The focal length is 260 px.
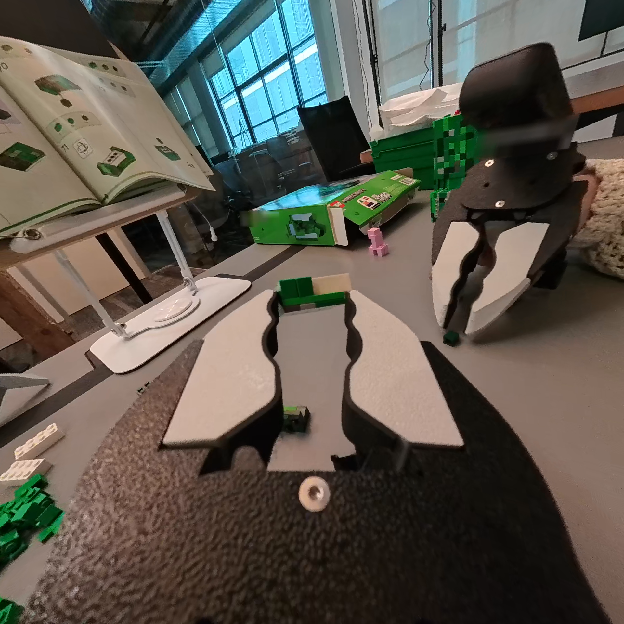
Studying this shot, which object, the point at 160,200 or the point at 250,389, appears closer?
the point at 250,389

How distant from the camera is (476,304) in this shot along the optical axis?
19.8cm

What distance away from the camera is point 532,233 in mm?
187

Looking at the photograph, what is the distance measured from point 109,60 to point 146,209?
212mm

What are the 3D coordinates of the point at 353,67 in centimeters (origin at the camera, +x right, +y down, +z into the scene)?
(56.3, -332.3, 355.7)

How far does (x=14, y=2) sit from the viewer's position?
0.290 m

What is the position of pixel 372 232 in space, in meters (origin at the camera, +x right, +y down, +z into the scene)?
(0.089, -0.117, 0.383)

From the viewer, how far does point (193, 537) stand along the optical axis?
4.4cm

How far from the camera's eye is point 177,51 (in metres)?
4.333

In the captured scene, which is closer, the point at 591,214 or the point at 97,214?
the point at 591,214

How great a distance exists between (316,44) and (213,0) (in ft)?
4.709

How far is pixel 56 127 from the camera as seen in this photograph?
280 millimetres

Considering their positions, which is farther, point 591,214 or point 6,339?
point 6,339

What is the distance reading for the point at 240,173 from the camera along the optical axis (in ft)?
11.328

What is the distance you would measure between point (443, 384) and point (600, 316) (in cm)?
21.9

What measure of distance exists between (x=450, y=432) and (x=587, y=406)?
0.153m

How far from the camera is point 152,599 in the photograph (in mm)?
38

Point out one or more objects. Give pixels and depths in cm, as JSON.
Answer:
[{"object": "green box", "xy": [331, 209], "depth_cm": 43.4}, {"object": "grey table", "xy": [506, 405], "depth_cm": 16.3}, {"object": "open instruction booklet", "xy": [84, 135], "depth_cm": 28.5}]
